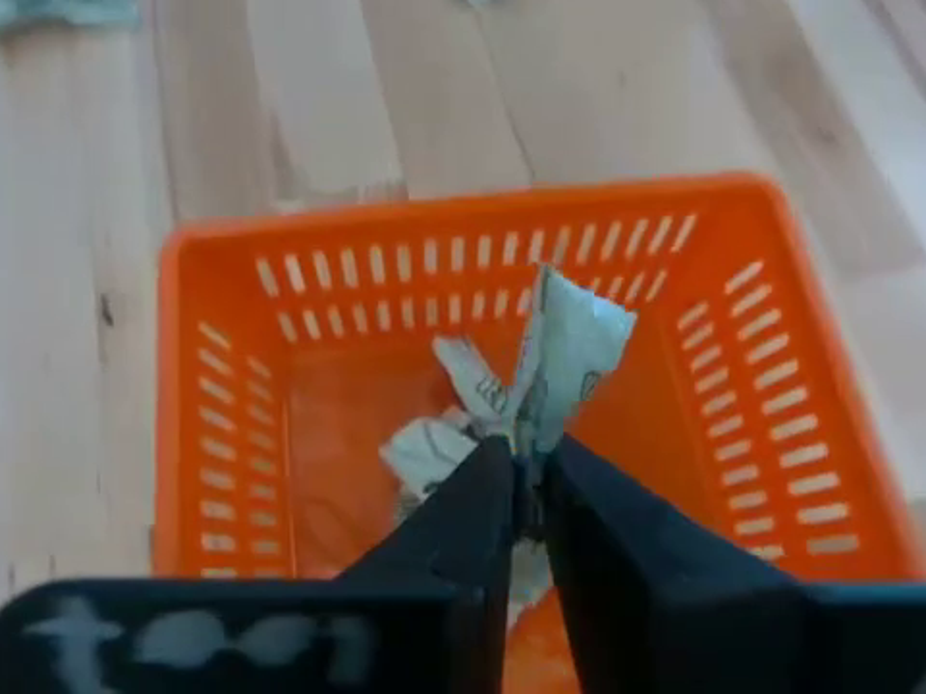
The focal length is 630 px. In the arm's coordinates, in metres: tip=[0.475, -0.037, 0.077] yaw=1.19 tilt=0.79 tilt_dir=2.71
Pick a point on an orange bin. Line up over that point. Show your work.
Orange bin: at (309, 299)
Where the gripper would land: (497, 533)
Error right in the picture: about -0.054 m
Error up in the picture: about 0.057 m
Picture right, in the arm's axes = (cos(yaw), sin(yaw)) = (cos(1.19), sin(1.19)) = (0.372, 0.928)
Picture up, in the arm's axes = (-sin(yaw), cos(yaw)) = (-0.928, 0.372)
Move = error right * picture right + error up * picture up = -0.054 * (0.372, 0.928) + 0.057 * (-0.928, 0.372) = (-0.073, -0.029) m
Goal = tip + move = (0.475, -0.037) + (-0.073, -0.029) = (0.402, -0.066) m
Distance to move = sqrt((-0.073)^2 + (-0.029)^2) = 0.079 m
Lined up to begin with (within 0.02 m)? 0.079 >= 0.02, so no
